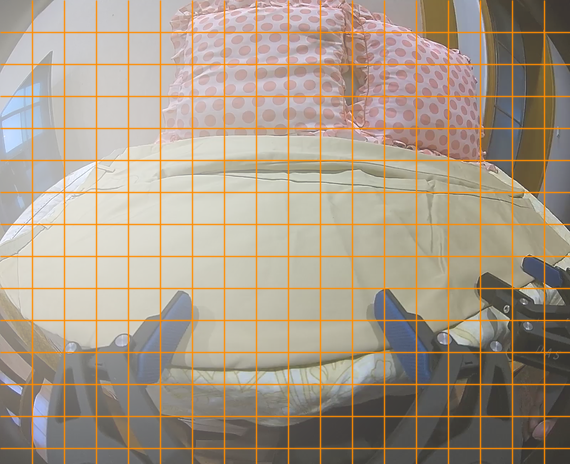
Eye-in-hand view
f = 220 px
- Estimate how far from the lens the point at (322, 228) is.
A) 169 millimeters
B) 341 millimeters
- A
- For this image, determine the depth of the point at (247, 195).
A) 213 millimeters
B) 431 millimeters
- A
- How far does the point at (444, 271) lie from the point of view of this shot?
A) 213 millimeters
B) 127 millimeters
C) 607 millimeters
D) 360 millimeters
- B
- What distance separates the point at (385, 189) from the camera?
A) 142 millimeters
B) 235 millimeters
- B
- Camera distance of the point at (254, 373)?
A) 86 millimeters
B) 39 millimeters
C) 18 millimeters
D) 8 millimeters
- A
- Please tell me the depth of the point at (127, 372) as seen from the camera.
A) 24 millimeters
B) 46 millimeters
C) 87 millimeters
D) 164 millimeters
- B
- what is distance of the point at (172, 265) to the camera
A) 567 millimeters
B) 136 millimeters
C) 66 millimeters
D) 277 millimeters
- B
